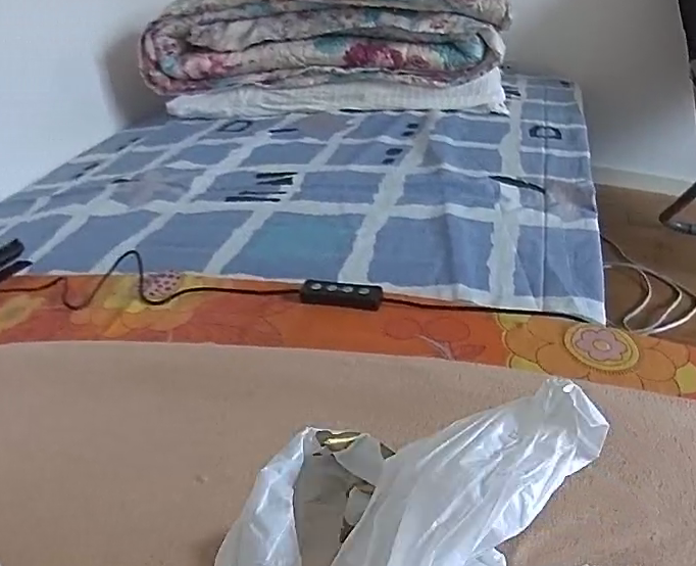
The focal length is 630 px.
<question>Depth to pixel 523,496, please. Reply in plain English.</question>
<answer>About 106 mm from the camera.</answer>
<question>Which would the camera see as farther away: the folded quilt at pixel 334,17 or pixel 352,458? Reply in plain English.</question>
<answer>The farther one is the folded quilt at pixel 334,17.</answer>
<question>Is it the case that pixel 96,77 lies farther from the camera than pixel 85,465?</question>
<answer>yes</answer>
<question>How far is it from the folded quilt at pixel 334,17 over to pixel 625,135? Reply in plain English.</question>
<answer>Best guess: 843 mm.</answer>
<question>Between pixel 625,135 and pixel 261,75, which is further from where the shot was taken? Reply in plain English.</question>
<answer>Pixel 625,135 is the more distant one.</answer>
<question>i need the depth for pixel 343,32
Reply in plain English.</question>
<answer>1134 mm, roughly.</answer>
